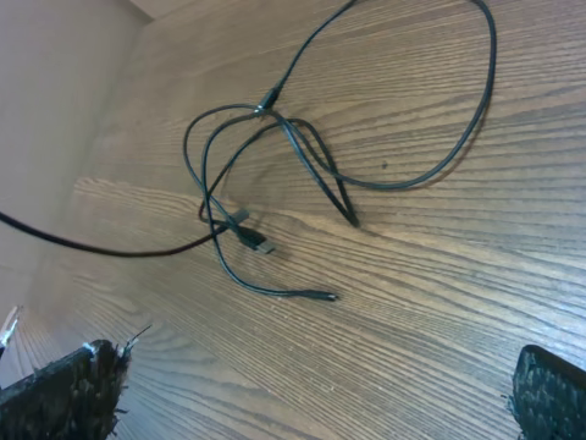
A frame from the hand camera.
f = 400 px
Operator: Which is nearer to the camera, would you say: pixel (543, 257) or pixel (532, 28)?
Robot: pixel (543, 257)
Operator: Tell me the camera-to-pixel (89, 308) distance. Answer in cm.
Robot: 64.1
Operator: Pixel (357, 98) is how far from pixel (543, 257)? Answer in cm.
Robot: 23.1
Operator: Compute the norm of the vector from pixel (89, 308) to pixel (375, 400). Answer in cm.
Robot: 52.0
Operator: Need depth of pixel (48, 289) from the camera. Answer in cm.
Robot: 79.1
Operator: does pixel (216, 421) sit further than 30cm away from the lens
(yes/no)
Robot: Yes
